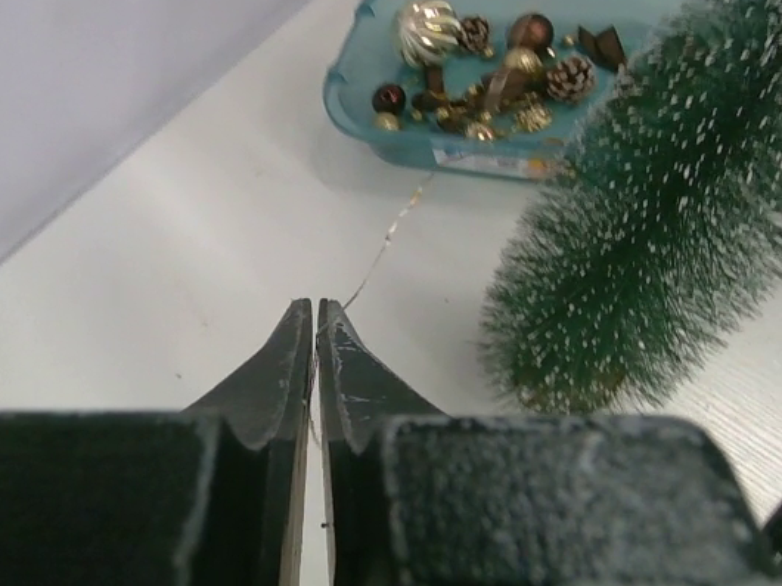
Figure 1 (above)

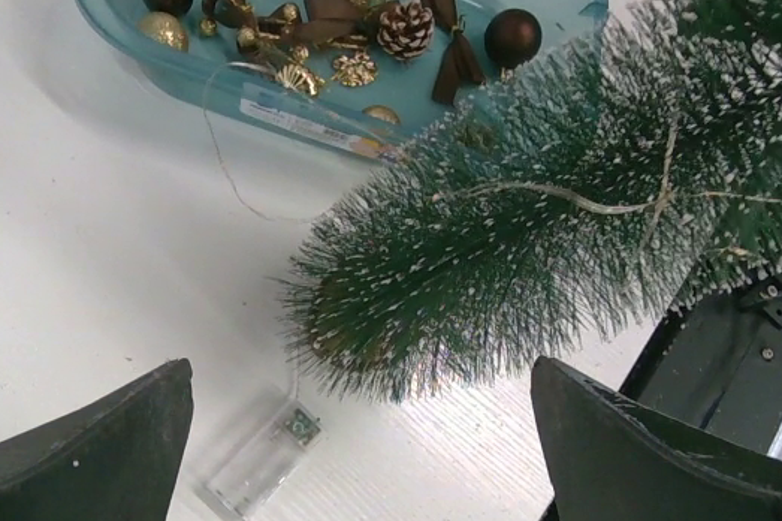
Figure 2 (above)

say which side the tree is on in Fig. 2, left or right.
right
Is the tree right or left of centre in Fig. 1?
right
